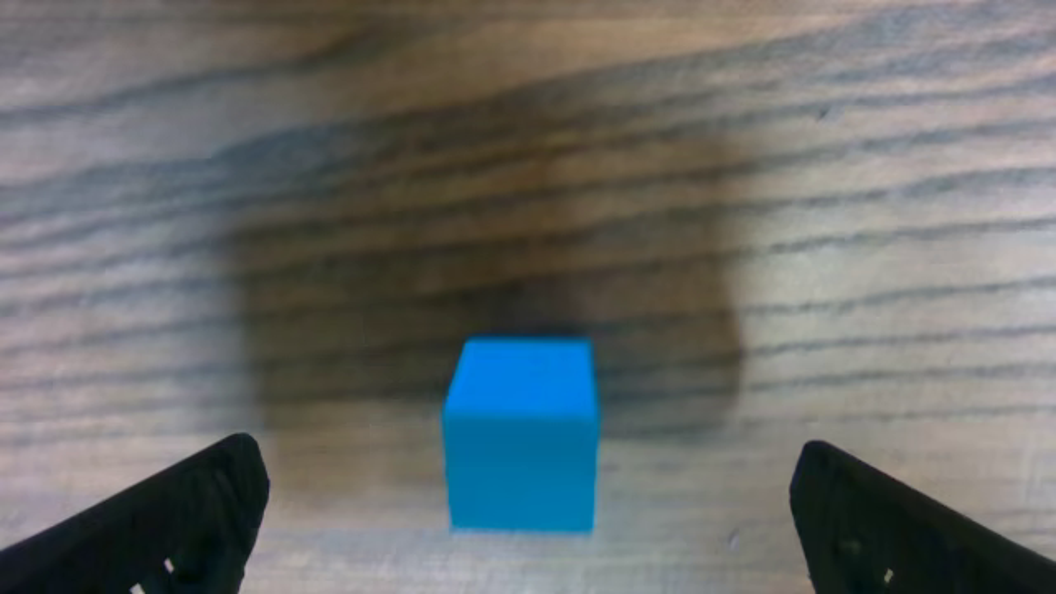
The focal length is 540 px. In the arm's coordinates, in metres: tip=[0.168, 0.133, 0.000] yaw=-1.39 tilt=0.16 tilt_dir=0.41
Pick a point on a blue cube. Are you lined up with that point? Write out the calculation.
Blue cube: at (523, 431)
Where the gripper would land: (527, 468)
Gap right in the image ~ -0.001 m
Gap up in the image ~ 0.013 m
Image right, in the arm's axes = (cos(yaw), sin(yaw)) = (cos(-1.39), sin(-1.39)) = (0.180, -0.984)
Image up, in the arm's axes = (-sin(yaw), cos(yaw)) = (0.984, 0.180)
Move = gap right * image right + gap up * image up = -0.001 * (0.180, -0.984) + 0.013 * (0.984, 0.180) = (0.013, 0.003) m
Goal = tip + move = (0.168, 0.133) + (0.013, 0.003) = (0.181, 0.136) m
Length of the move = sqrt(0.013**2 + 0.003**2) = 0.013 m
Lined up (within 0.02 m)? 0.013 < 0.02, so yes
